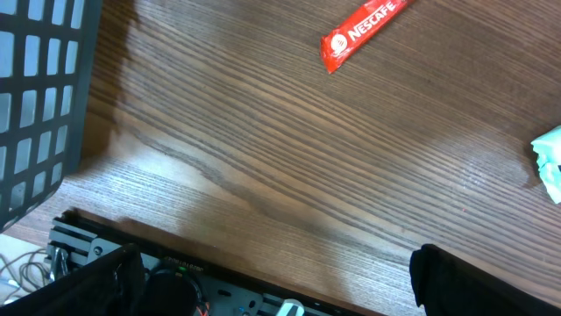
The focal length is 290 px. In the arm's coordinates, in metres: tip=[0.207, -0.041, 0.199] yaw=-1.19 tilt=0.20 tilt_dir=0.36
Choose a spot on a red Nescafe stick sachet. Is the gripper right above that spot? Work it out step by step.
Red Nescafe stick sachet: at (349, 36)
Going straight down, the gripper lands at: (279, 138)
Error right in the picture ≈ 0.064 m
Error up in the picture ≈ 0.101 m
Picture right, in the arm's axes = (cos(yaw), sin(yaw)) = (cos(-1.19), sin(-1.19)) = (0.372, -0.928)
Picture up, in the arm's axes = (-sin(yaw), cos(yaw)) = (0.928, 0.372)
Move = error right · picture right + error up · picture up = 0.064 · (0.372, -0.928) + 0.101 · (0.928, 0.372) = (0.118, -0.022) m
New position = tip + move = (0.207, -0.041) + (0.118, -0.022) = (0.325, -0.063) m
Distance to move = √(0.118² + (-0.022)²) = 0.120 m
Lined up (within 0.02 m)? 0.120 ≥ 0.02, so no
